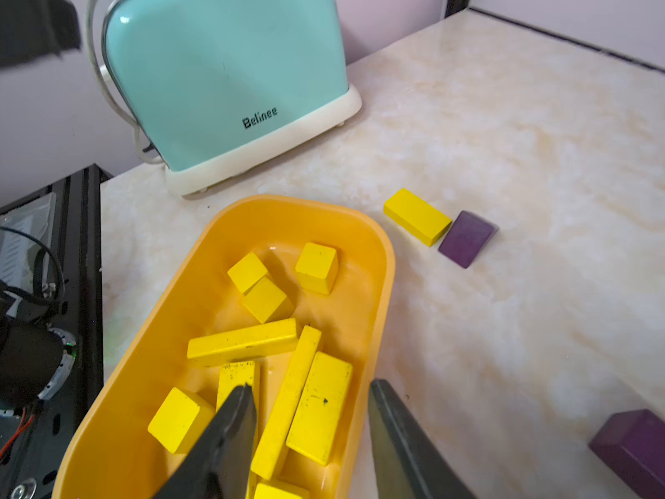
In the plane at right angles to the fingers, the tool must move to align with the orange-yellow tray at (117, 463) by 5 in left and 5 in down.
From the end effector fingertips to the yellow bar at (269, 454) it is 4 in.
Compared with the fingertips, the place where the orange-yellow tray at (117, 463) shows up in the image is lower.
